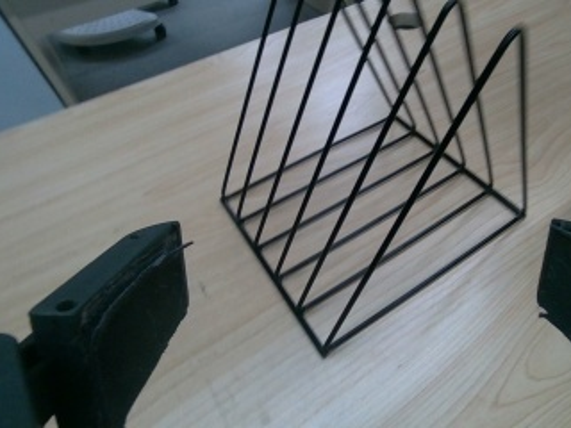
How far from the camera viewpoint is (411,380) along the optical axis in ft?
0.754

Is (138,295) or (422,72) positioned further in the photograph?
(422,72)

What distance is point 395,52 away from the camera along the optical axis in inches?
17.85

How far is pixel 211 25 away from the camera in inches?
71.44

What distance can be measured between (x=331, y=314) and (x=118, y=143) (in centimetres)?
28.1

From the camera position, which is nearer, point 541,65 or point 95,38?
point 541,65

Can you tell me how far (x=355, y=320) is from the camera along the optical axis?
0.852 feet

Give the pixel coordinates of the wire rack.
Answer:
[370,179]

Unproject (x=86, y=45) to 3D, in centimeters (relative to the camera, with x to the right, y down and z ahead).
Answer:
(-89.3, -76.2, 182.7)

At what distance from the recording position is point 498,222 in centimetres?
29.0

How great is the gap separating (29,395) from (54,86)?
1492mm

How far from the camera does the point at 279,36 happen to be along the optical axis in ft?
1.672

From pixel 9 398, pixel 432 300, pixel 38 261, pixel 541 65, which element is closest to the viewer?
pixel 9 398

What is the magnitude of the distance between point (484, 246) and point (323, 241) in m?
0.121

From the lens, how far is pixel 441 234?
0.291m

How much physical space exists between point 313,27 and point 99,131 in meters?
0.298

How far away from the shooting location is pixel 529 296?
25.0 centimetres

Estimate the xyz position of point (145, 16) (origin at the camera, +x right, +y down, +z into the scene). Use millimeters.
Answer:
(-599, -850, 1721)
